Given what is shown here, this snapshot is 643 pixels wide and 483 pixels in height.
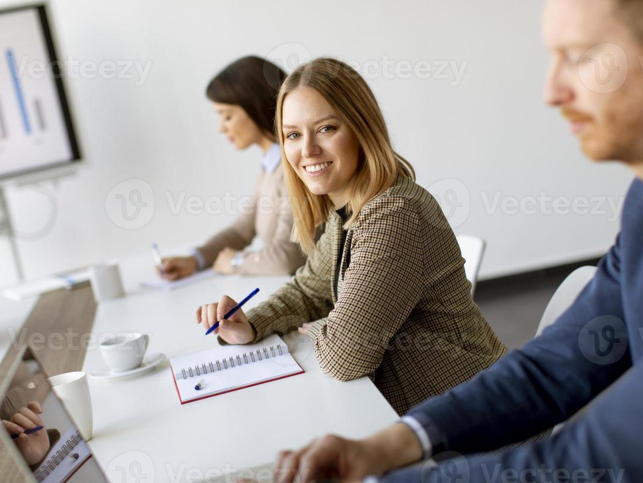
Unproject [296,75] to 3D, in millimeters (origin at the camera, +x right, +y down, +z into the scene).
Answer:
(-62, -409, 1802)

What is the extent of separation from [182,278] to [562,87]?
5.95 ft

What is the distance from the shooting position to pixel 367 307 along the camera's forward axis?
4.75 feet

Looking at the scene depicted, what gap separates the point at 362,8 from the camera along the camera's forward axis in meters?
3.94

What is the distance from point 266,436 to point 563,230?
3.53 meters

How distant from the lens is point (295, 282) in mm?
1940

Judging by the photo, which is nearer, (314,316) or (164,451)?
(164,451)

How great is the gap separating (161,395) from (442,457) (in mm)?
641

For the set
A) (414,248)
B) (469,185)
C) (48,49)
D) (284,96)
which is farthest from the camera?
(469,185)

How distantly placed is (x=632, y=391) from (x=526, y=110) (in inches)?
142

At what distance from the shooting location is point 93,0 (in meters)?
3.71

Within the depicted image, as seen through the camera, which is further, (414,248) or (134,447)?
(414,248)

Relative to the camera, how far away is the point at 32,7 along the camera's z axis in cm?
346

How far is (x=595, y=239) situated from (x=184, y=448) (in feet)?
12.2

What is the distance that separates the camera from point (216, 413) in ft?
4.35

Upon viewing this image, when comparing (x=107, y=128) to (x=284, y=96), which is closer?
(x=284, y=96)

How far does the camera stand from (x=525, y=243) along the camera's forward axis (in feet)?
14.2

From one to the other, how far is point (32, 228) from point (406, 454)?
10.9 feet

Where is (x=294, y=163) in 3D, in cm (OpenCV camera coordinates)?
(-7, -19, 182)

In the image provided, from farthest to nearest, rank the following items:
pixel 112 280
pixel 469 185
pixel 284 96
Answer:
1. pixel 469 185
2. pixel 112 280
3. pixel 284 96

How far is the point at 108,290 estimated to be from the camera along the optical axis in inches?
91.3

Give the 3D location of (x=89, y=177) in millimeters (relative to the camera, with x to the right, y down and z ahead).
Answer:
(-1207, -331, 3837)

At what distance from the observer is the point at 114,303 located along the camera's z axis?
2274 mm
